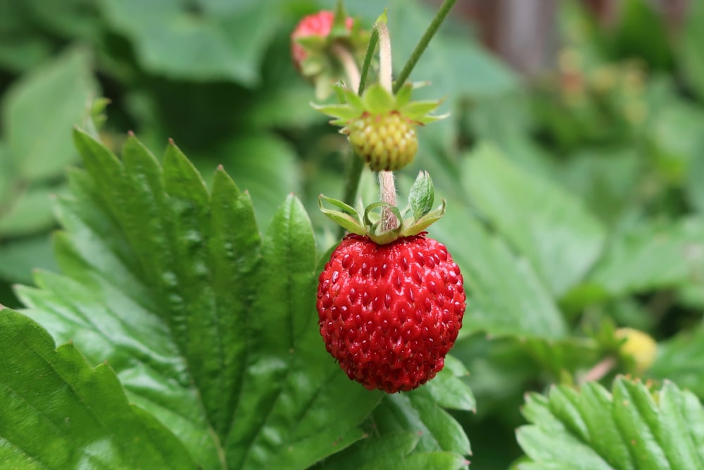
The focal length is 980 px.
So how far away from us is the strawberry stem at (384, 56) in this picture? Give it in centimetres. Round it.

8

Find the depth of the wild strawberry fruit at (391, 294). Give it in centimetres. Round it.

8

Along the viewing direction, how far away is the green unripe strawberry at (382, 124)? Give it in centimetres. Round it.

8

